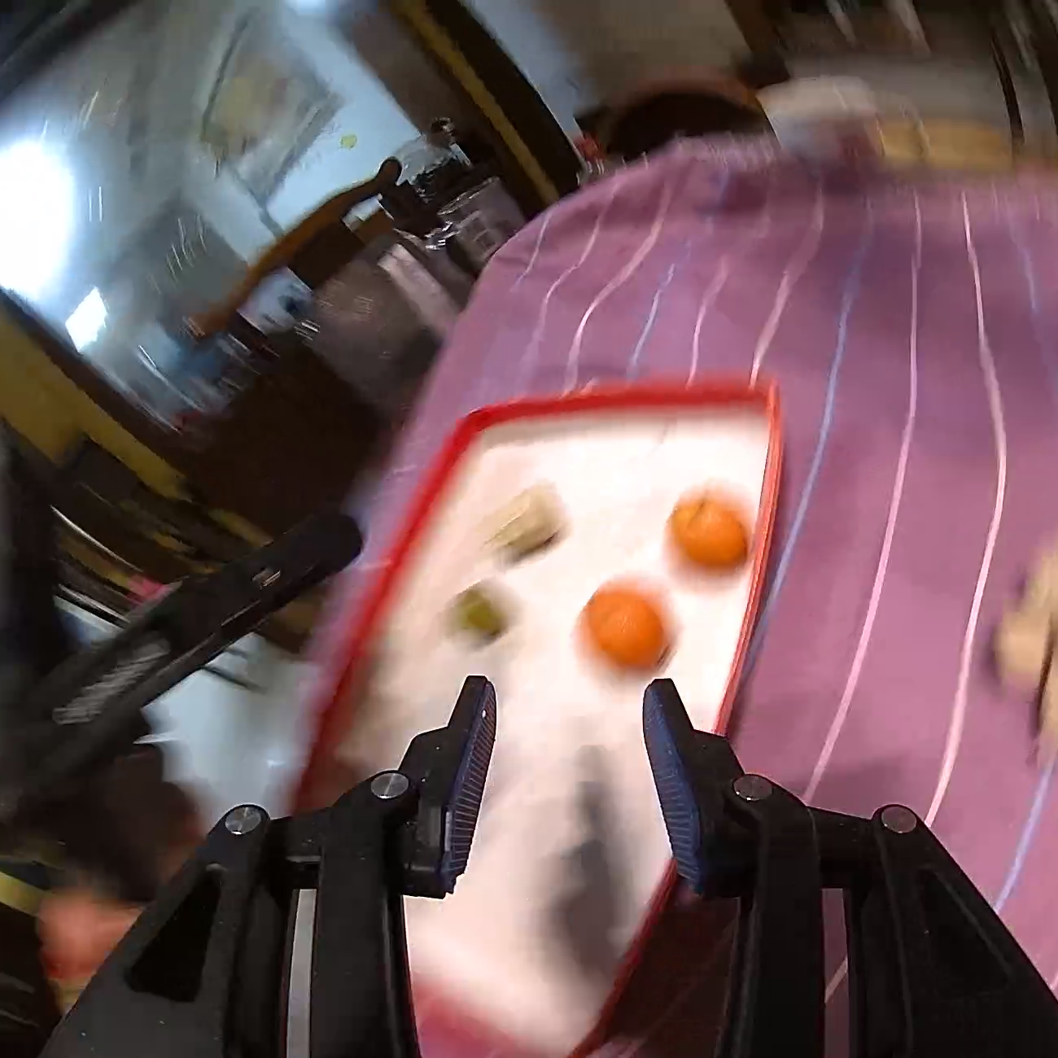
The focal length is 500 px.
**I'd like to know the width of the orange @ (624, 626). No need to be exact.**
3 cm

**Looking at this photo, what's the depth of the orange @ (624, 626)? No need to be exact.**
18 cm

